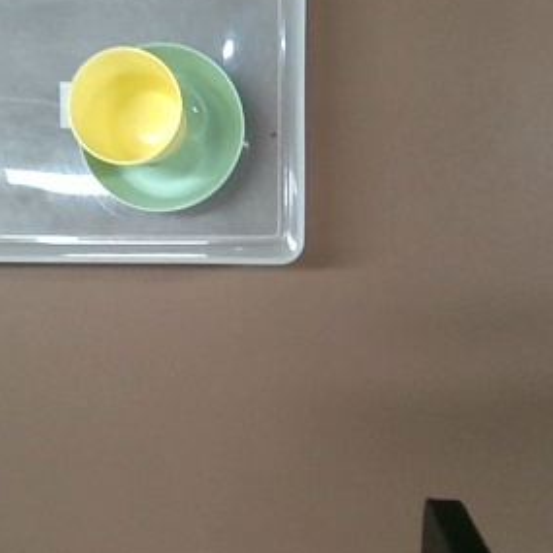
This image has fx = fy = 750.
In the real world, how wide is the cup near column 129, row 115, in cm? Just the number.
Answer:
7.7
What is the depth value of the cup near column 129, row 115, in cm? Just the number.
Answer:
52.0
